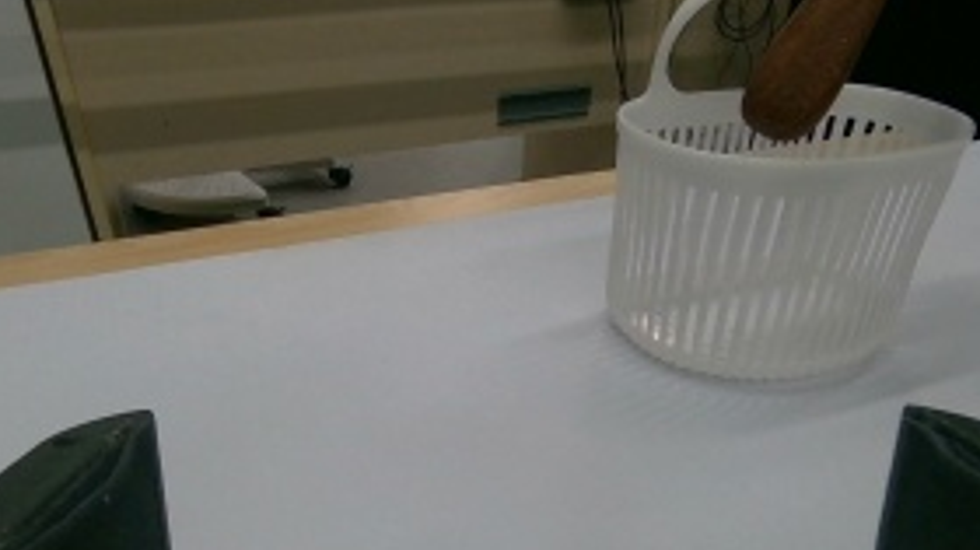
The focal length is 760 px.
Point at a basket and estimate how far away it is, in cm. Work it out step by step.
Pixel: (768, 229)
Edges: (616, 120), (923, 247)
Apparent size = √((923 − 616)² + (247 − 120)²) = 332 px
True size ≈ 12.9 cm
Distance from the camera = focal length × true size ÷ apparent size = 760 × 12.9 ÷ 332 = 29.5 cm
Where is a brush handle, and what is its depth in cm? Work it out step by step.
Pixel: (803, 68)
Edges: (785, 26), (851, 66)
Apparent size = √((851 − 785)² + (66 − 26)²) = 77 px
True size ≈ 2.8 cm
Distance from the camera = focal length × true size ÷ apparent size = 760 × 2.8 ÷ 77 = 27.6 cm
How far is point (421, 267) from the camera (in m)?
0.398
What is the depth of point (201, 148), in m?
1.373
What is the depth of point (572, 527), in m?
0.243
